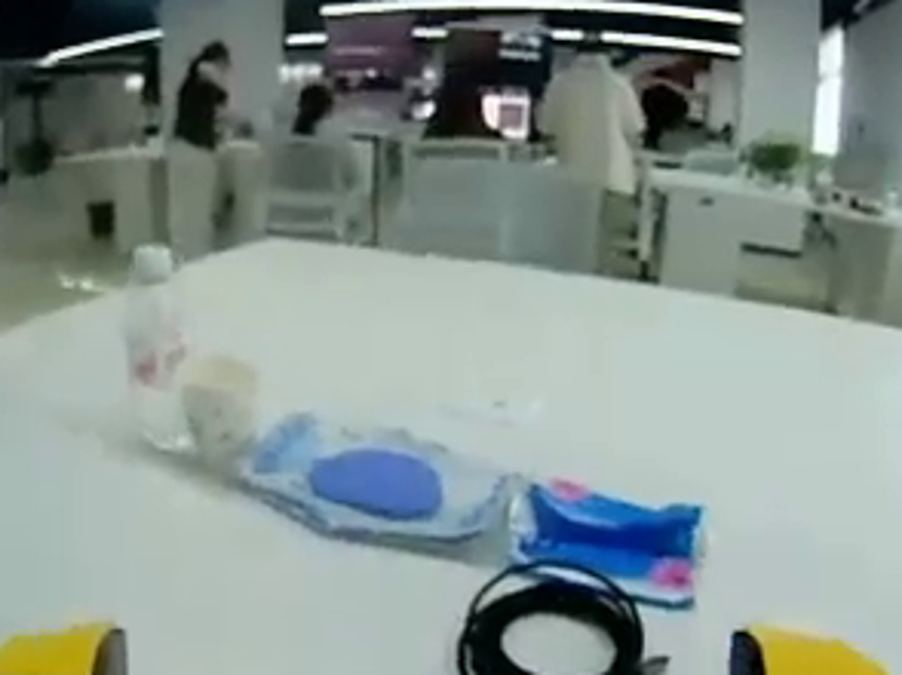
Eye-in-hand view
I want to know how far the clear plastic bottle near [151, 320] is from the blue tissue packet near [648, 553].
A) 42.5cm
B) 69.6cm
A
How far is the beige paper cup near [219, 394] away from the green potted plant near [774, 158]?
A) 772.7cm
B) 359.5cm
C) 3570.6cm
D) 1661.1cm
B
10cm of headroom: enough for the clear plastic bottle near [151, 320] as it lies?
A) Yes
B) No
B
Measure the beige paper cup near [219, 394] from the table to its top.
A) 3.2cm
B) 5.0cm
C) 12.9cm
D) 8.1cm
D
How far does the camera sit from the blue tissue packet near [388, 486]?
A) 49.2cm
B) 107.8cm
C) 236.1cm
A
